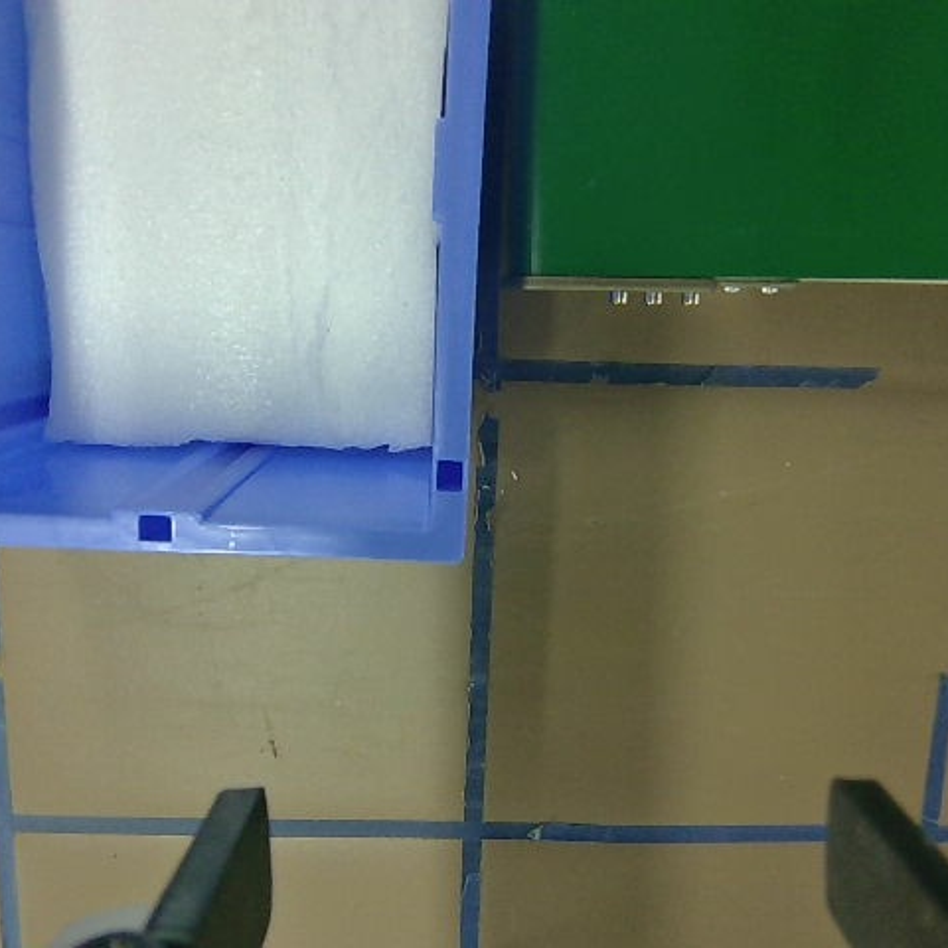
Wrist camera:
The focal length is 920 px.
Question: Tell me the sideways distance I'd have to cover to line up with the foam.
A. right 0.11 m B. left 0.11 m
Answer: B

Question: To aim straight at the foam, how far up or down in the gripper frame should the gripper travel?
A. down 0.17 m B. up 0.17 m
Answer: B

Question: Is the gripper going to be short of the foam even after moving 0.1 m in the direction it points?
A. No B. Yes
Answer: B

